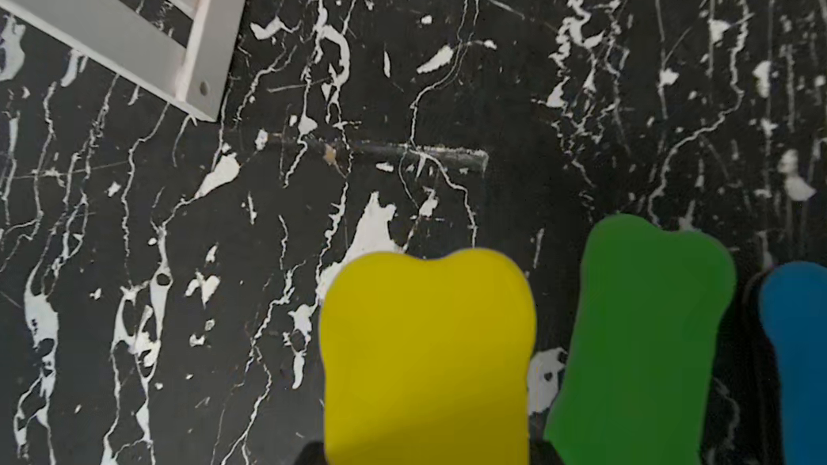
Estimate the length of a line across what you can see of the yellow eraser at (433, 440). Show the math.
Actual size ~ 3.2 cm
Edge pixels: (324, 440), (528, 440)
Size in pixels = 528 - 324 = 204 px
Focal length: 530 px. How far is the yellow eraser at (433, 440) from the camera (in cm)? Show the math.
Depth = focal length * actual size / size in pixels = 530 * 3.2 / 204 = 8.3 cm
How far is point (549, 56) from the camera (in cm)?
19.2
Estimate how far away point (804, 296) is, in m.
0.14
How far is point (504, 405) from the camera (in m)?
0.08
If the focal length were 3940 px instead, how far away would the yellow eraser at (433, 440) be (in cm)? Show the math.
Depth = focal length * actual size / size in pixels = 3940 * 3.2 / 204 = 61.8 cm
